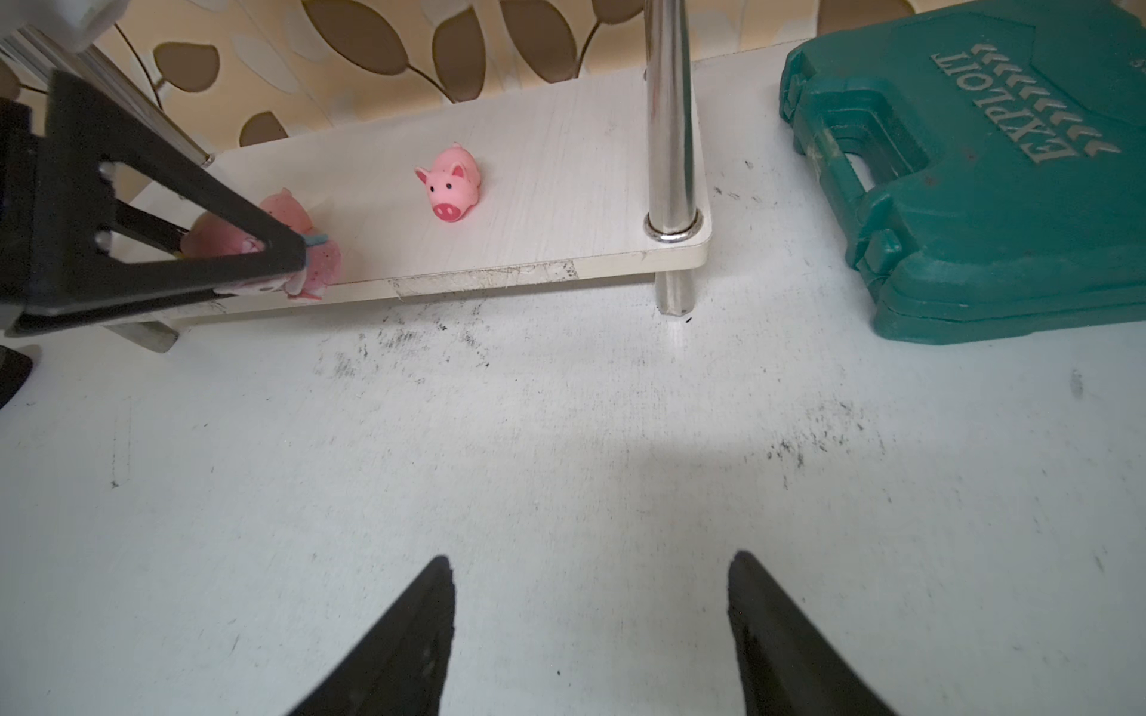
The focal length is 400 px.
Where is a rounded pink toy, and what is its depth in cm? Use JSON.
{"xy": [451, 180], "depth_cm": 25.4}
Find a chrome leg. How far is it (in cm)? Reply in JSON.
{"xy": [157, 341], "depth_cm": 37.6}
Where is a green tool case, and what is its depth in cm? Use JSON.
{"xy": [985, 100], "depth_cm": 22.6}
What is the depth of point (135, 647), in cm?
23.2
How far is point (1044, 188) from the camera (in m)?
0.189
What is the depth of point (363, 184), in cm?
33.9
